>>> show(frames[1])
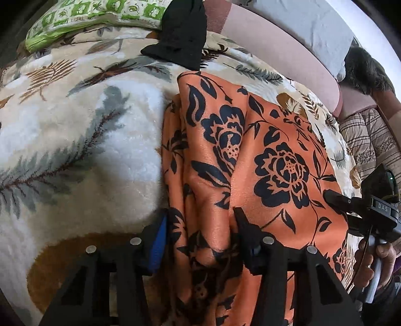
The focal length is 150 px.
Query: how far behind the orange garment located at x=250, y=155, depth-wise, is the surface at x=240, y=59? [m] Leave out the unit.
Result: 0.198
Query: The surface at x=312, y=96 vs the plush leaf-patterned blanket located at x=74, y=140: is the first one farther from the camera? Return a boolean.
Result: true
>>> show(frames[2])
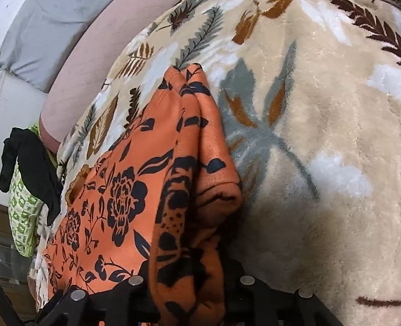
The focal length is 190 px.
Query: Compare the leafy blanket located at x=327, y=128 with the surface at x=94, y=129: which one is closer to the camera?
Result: leafy blanket located at x=327, y=128
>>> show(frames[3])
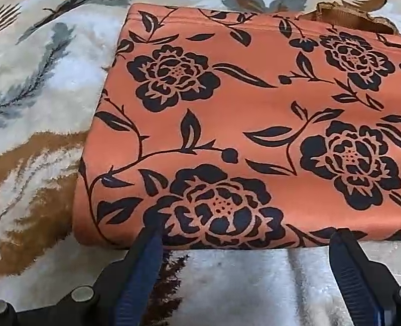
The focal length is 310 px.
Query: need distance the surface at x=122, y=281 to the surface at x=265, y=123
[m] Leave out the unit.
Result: 0.153
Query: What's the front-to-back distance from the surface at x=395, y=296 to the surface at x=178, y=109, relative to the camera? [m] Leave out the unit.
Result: 0.153
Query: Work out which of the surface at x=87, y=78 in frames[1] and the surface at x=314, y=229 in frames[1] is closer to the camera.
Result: surface at x=314, y=229 in frames[1]
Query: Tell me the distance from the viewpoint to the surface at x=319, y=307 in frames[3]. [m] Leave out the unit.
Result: 0.160
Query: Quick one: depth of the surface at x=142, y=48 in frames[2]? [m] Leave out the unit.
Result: 0.409
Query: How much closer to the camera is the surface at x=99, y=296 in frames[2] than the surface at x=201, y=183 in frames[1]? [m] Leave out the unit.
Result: 0.040
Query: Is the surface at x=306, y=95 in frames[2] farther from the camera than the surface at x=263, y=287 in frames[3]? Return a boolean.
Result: false
